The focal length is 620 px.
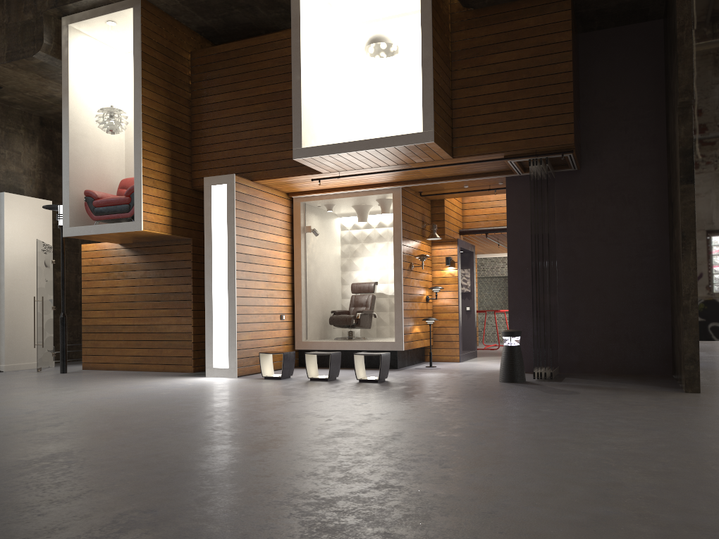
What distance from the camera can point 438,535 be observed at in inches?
101

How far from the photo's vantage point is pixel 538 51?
835 centimetres

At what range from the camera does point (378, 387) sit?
7789 mm

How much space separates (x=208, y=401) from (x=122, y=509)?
3858mm

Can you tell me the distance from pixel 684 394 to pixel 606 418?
202 centimetres

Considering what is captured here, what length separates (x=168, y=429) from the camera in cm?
512

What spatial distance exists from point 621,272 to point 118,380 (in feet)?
24.7

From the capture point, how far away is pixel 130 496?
3.21m

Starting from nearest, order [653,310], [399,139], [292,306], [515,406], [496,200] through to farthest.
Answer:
[515,406]
[399,139]
[653,310]
[292,306]
[496,200]

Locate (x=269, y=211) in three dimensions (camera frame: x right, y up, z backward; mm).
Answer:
(-1492, 968, -10427)

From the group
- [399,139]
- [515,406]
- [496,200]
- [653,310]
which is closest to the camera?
[515,406]

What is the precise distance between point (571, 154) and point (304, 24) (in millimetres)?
4055

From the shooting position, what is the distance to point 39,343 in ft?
35.7

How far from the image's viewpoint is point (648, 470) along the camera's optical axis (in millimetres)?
3574

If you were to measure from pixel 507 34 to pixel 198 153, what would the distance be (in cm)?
517

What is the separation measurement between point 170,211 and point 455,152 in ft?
14.9

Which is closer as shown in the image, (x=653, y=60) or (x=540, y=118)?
(x=540, y=118)

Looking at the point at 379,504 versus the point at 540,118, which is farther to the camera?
the point at 540,118

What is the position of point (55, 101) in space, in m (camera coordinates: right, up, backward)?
(-5.79, 3.20, -12.07)

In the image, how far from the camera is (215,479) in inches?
139

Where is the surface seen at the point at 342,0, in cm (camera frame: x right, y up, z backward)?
(-26, 403, -957)

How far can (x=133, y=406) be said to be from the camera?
6.45 m

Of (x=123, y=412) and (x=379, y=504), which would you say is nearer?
(x=379, y=504)
